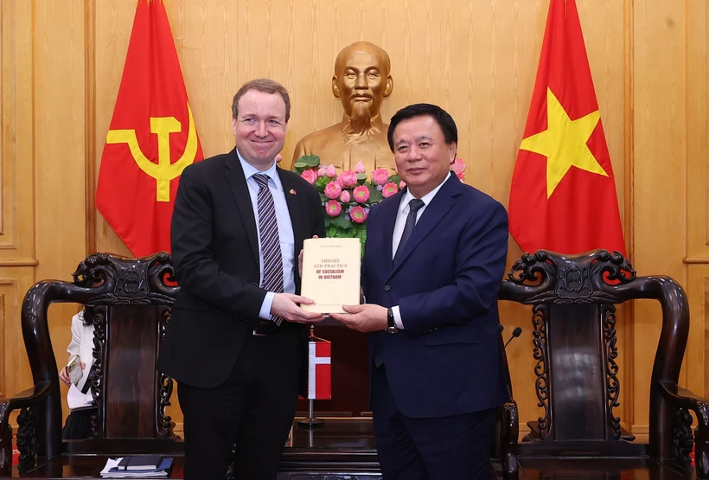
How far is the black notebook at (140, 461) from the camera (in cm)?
221.5
